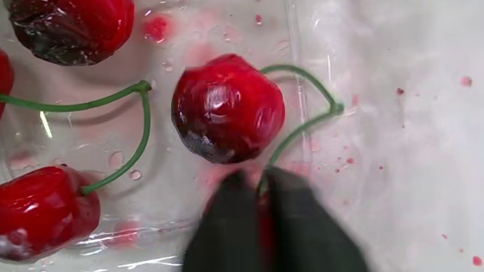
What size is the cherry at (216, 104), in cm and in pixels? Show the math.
Actual size ~ 3.0 cm
Endpoints: (181, 77), (268, 144)
Size in the image = sqrt((268 - 181)**2 + (144 - 77)**2) = 110 px
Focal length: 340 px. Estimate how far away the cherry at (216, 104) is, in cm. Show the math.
Distance from the camera = focal length * actual size / size in the image = 340 * 3.0 / 110 = 9.3 cm
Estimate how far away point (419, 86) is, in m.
0.113
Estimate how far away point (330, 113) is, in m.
0.114
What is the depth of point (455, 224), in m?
0.125
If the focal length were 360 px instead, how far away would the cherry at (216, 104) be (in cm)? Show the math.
Distance from the camera = focal length * actual size / size in the image = 360 * 3.0 / 110 = 9.8 cm
